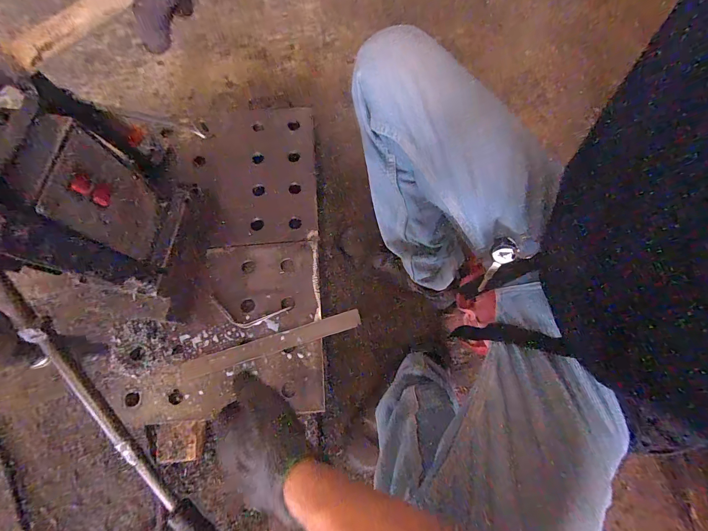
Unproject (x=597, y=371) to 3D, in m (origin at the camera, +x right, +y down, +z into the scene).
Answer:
(0.235, 0.102, 0.321)

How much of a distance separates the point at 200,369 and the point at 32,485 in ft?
1.304

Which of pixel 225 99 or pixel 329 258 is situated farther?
pixel 329 258

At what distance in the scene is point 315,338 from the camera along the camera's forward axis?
59.2cm

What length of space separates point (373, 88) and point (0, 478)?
0.932 metres

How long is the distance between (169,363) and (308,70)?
0.545 meters

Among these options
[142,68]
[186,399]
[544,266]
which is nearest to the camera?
[544,266]

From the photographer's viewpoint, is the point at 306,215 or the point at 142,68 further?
the point at 306,215

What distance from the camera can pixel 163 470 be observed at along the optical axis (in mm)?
598

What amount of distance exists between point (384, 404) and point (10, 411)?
0.700 meters

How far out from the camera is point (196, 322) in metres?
0.597

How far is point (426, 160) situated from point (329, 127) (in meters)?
0.251

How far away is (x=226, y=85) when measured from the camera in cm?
50.4

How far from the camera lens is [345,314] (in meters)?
0.613

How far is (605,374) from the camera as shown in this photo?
1.034ft

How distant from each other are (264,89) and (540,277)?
1.610 feet

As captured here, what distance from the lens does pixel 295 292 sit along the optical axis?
2.025 ft

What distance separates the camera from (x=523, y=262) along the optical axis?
40.2cm

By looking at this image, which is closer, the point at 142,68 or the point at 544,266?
the point at 544,266

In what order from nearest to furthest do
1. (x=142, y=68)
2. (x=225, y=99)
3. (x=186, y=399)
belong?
(x=142, y=68)
(x=225, y=99)
(x=186, y=399)

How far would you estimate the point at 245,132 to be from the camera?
1.867 feet

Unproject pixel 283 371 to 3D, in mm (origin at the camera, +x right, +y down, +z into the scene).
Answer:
(-124, 186, 585)

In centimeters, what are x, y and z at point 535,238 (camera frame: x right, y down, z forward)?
(21.6, -3.3, 39.6)
